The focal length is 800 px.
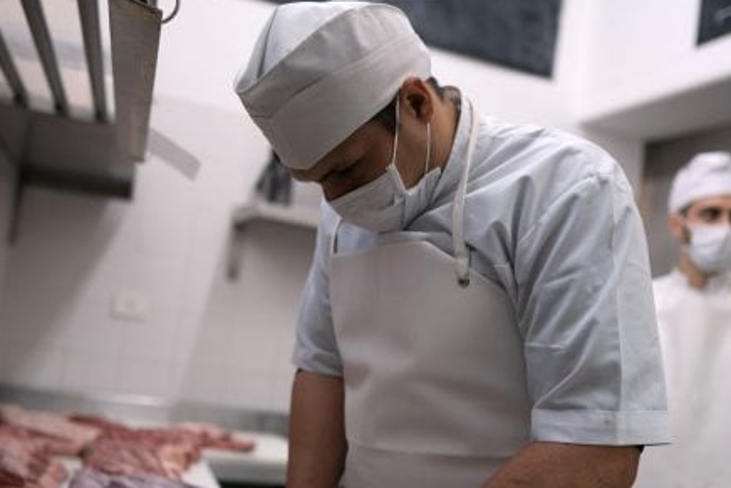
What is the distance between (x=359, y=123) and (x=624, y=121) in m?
2.86

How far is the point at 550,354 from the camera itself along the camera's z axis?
45.6 inches

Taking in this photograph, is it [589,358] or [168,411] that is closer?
[589,358]

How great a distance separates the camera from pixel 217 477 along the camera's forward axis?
8.86 ft

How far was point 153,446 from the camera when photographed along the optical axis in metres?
2.54

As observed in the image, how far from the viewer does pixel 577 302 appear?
1.14 m

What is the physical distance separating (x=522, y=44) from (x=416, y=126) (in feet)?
9.44

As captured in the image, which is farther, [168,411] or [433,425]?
[168,411]

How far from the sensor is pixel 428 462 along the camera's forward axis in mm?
1339

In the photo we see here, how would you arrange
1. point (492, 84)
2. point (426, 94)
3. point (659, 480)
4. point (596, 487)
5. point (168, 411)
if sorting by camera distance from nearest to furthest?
point (596, 487)
point (426, 94)
point (659, 480)
point (168, 411)
point (492, 84)

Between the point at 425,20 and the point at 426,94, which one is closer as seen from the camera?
the point at 426,94

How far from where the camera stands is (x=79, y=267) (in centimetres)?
338

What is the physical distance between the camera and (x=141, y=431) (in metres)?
2.81

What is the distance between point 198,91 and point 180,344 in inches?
43.2

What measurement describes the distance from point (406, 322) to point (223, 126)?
2.38 m

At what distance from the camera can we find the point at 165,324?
11.3 feet

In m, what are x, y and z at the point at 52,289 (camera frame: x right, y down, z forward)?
(-1.32, 0.19, 3.34)

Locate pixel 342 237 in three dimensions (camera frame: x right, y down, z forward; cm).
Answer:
(-4, -1, 156)

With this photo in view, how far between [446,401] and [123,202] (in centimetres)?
248

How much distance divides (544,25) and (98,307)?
2.51m

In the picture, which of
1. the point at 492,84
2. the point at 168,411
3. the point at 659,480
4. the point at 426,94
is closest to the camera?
the point at 426,94

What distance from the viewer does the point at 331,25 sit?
1231 millimetres

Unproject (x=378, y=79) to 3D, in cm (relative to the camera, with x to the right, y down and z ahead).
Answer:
(2, -25, 124)
